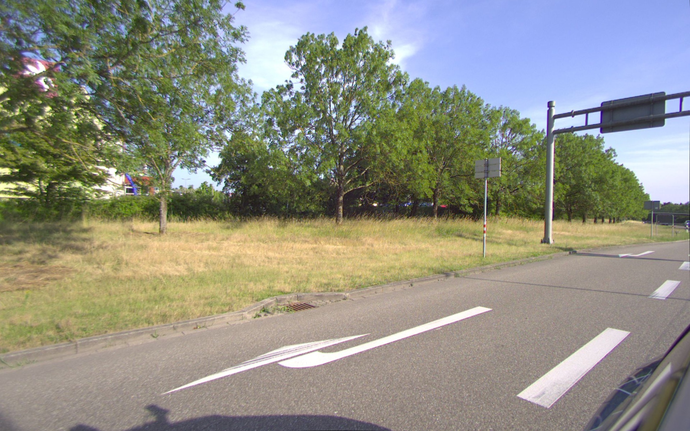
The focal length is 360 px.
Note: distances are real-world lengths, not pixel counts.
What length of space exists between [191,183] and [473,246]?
1163cm

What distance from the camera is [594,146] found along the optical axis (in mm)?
42810

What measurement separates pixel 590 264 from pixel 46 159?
27.9 metres

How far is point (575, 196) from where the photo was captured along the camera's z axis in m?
43.7

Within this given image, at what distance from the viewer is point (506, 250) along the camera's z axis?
14.1 m

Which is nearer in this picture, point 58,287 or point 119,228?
point 58,287

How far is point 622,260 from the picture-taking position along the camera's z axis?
40.8 ft

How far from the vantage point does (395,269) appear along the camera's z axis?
8844mm

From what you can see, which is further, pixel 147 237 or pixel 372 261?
pixel 147 237

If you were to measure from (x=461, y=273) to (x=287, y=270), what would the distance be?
14.6 ft

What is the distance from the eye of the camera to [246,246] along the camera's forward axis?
11.5 meters

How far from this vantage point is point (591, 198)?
141 ft

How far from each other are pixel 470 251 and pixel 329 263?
18.8ft

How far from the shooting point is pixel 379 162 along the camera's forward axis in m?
21.1

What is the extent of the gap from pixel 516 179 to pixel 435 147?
1253 cm

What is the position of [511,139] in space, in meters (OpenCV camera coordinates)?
(15.06, -6.11, 31.33)

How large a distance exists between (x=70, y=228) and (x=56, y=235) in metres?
1.56

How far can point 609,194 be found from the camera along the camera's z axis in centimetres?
4251

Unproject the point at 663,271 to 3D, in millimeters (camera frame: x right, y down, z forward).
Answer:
(8997, 1609, 9944)

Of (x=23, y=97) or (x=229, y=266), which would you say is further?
(x=229, y=266)

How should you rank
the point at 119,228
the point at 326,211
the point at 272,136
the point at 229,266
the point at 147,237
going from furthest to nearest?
the point at 326,211 > the point at 272,136 > the point at 119,228 > the point at 147,237 > the point at 229,266

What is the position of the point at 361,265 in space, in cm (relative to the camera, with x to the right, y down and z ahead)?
(57, 143, 975)

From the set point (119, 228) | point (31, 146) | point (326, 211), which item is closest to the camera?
point (119, 228)
